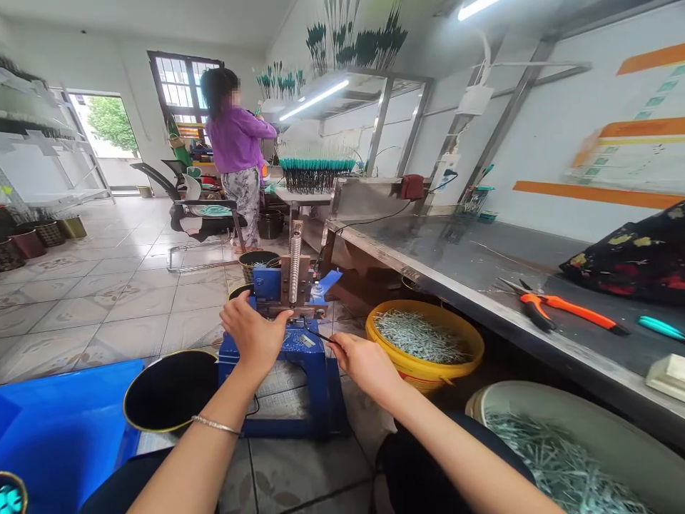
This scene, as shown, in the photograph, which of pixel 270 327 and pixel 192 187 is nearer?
pixel 270 327

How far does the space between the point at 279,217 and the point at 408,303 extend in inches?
66.43

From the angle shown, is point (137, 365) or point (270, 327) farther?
point (137, 365)

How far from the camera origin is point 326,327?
46.83 inches

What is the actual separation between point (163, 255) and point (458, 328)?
208.4 cm

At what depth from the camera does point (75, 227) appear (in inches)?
71.98

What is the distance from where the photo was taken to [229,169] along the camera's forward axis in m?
1.422

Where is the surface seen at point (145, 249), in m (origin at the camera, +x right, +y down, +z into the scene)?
(-1.889, -0.102, 1.826)

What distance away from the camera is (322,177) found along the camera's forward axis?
1.288 meters

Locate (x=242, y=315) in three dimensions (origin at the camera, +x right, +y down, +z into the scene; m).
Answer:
(-0.145, 0.115, 0.310)

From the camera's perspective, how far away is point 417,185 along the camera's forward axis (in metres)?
0.936

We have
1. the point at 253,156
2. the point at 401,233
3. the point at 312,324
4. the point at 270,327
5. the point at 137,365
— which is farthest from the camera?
the point at 253,156

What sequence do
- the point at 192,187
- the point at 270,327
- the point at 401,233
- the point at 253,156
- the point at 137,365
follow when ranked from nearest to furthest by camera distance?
the point at 270,327, the point at 137,365, the point at 401,233, the point at 192,187, the point at 253,156

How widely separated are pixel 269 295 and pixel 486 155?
1.150m

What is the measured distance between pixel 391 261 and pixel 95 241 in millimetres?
2982

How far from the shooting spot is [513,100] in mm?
948

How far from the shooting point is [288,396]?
0.794m

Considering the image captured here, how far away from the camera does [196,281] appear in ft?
4.391

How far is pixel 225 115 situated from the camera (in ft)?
3.981

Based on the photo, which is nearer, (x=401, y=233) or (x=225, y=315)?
(x=225, y=315)

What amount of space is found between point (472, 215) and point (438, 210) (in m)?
0.140

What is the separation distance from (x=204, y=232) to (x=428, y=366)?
5.023 ft

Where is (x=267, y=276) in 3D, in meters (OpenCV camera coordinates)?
(-0.131, 0.045, 0.380)
